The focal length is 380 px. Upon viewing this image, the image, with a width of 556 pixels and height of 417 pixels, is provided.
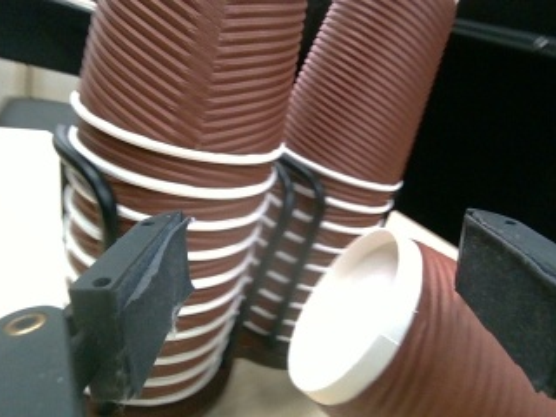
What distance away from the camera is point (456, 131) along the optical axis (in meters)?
1.17

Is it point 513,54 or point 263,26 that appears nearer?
point 263,26

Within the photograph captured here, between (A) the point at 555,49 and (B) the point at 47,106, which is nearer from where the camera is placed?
(A) the point at 555,49

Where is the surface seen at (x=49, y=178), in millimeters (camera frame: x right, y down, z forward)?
(-221, -29, 368)

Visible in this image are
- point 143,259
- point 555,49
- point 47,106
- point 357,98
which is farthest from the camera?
point 47,106

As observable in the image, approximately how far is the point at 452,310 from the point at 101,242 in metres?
0.12

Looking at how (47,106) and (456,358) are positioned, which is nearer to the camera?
(456,358)

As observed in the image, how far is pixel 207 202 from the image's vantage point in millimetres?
143

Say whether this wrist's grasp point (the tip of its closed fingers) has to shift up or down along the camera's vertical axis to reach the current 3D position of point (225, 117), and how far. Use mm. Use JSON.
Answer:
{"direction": "up", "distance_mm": 39}

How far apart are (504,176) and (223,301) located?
3.763 feet

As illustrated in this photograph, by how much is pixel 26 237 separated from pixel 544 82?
48.28 inches

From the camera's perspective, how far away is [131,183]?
132 mm

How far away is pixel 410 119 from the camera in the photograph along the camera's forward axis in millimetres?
208

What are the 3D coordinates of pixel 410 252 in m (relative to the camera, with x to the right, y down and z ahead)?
(0.040, 0.013, 0.112)

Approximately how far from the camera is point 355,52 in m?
0.19

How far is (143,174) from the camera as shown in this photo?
0.435ft

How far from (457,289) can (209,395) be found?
15.5 centimetres

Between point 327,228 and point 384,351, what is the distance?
11.9 cm

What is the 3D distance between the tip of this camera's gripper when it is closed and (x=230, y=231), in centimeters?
5.6

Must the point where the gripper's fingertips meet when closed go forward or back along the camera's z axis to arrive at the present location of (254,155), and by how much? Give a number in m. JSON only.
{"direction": "forward", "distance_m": 0.031}

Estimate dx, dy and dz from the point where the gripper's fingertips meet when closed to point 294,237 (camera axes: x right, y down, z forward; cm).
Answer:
(-0.3, 0.9, 10.4)

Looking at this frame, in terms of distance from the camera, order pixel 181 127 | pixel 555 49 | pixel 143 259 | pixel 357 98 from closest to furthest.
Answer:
1. pixel 143 259
2. pixel 181 127
3. pixel 357 98
4. pixel 555 49

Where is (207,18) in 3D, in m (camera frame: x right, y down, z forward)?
(-0.022, -0.059, 0.118)

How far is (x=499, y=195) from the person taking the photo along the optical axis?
1.09 m

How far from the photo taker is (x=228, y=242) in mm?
161

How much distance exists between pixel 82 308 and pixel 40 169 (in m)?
0.38

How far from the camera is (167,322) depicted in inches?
3.46
